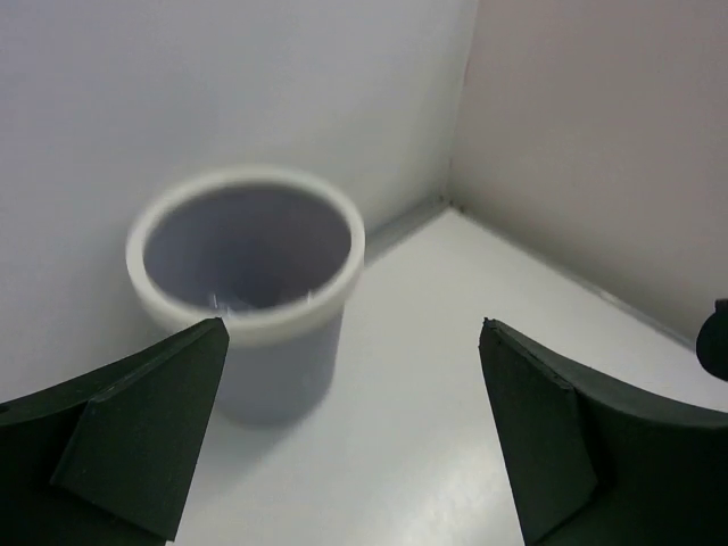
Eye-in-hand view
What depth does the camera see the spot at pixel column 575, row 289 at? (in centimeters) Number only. 85.5
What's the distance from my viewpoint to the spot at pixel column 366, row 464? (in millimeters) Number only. 596
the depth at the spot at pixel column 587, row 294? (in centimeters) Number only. 85.0
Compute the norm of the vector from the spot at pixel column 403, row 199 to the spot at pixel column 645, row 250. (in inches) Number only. 18.8
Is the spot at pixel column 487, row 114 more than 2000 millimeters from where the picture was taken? no
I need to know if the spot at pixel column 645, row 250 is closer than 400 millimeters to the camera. no
